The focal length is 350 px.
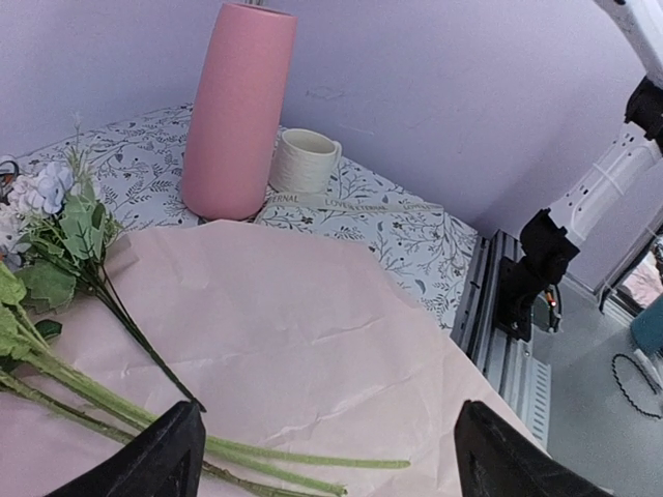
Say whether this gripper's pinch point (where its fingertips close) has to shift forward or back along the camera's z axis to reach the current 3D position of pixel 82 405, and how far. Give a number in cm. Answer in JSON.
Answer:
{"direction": "forward", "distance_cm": 12.7}

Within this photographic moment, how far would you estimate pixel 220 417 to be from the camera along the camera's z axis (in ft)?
0.880

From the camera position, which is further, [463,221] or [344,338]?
[463,221]

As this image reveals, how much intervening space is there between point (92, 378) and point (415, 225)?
0.533m

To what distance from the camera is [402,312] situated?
42.2 centimetres

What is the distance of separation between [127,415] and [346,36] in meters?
0.759

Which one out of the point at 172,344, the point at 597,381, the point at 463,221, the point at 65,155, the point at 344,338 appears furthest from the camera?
the point at 463,221

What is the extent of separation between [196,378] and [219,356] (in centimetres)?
3.3

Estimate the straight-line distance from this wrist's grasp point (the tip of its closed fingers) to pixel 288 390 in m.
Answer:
0.234

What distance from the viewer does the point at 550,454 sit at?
0.314 metres

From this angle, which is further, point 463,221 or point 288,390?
point 463,221

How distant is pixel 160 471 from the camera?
0.216 ft

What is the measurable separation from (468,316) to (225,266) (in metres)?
0.335

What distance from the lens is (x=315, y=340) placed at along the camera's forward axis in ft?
1.183

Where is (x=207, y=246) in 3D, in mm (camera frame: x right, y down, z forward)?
(-143, 3, 402)

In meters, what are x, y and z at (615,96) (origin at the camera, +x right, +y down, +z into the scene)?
(0.542, -0.278, 0.472)

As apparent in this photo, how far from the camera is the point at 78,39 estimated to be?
0.416m

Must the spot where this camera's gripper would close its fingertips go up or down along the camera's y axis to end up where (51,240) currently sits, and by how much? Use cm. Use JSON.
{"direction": "up", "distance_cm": 5.5}

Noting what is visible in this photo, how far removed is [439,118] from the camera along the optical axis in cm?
66.7

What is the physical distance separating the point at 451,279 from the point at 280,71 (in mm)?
381

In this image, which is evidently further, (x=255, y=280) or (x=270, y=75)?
(x=255, y=280)

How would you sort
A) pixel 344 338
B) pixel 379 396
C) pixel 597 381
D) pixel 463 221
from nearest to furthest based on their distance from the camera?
pixel 379 396
pixel 344 338
pixel 597 381
pixel 463 221

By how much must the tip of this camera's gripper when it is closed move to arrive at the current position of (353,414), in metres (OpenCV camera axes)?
(0.024, 0.110, 0.213)

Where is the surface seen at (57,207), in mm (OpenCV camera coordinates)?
(-249, -33, 257)

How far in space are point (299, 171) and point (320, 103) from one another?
33.5cm

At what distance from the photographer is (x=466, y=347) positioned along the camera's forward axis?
42.0 centimetres

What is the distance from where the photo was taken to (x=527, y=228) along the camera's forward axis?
47.4cm
